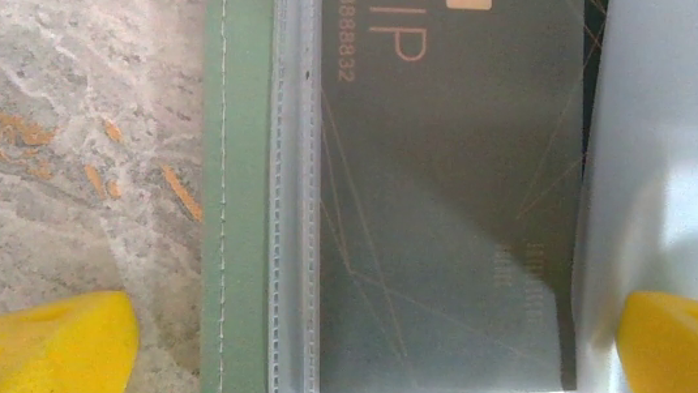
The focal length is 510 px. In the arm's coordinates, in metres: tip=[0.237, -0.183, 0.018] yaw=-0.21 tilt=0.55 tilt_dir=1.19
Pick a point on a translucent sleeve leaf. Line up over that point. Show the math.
Translucent sleeve leaf: at (688, 114)
Where the gripper would land: (375, 321)
Offset right in the image ≈ 0.056 m
Offset up in the image ≈ 0.038 m
Image right, in the arm's axes = (cos(yaw), sin(yaw)) = (cos(-0.21), sin(-0.21)) = (0.978, -0.208)
Image up, in the arm's axes = (-sin(yaw), cos(yaw)) = (0.208, 0.978)
Move = offset right × image right + offset up × image up = 0.056 × (0.978, -0.208) + 0.038 × (0.208, 0.978) = (0.063, 0.026) m
Target = tip + move = (0.237, -0.183) + (0.063, 0.026) = (0.300, -0.157) m
Distance to move = √(0.063² + 0.026²) = 0.068 m
Lined up to begin with (within 0.02 m)? 0.068 ≥ 0.02, so no
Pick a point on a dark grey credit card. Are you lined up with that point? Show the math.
Dark grey credit card: at (453, 206)
Where the gripper would land: (375, 321)
Offset right in the image ≈ 0.014 m
Offset up in the image ≈ 0.020 m
Image right, in the arm's axes = (cos(yaw), sin(yaw)) = (cos(-0.21), sin(-0.21)) = (0.978, -0.208)
Image up, in the arm's axes = (-sin(yaw), cos(yaw)) = (0.208, 0.978)
Move = offset right × image right + offset up × image up = 0.014 × (0.978, -0.208) + 0.020 × (0.208, 0.978) = (0.018, 0.017) m
Target = tip + move = (0.237, -0.183) + (0.018, 0.017) = (0.255, -0.166) m
Distance to move = √(0.018² + 0.017²) = 0.025 m
Lined up (within 0.02 m)? 0.025 ≥ 0.02, so no
